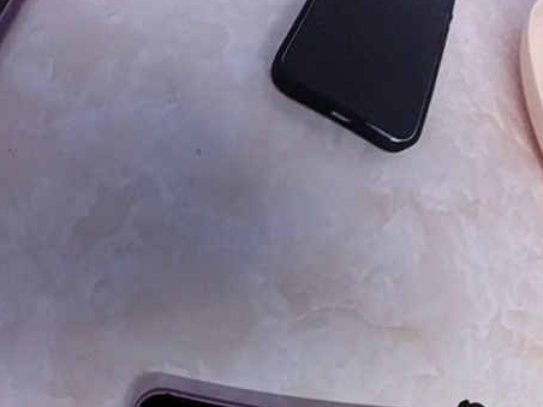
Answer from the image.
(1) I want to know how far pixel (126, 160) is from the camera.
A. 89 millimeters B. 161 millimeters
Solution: B
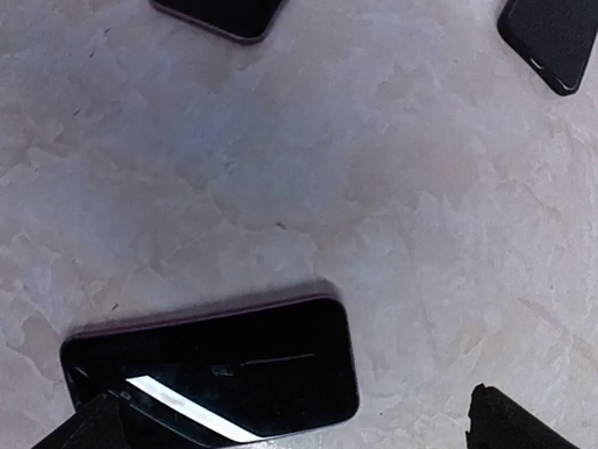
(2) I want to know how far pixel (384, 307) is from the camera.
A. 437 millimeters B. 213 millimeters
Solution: B
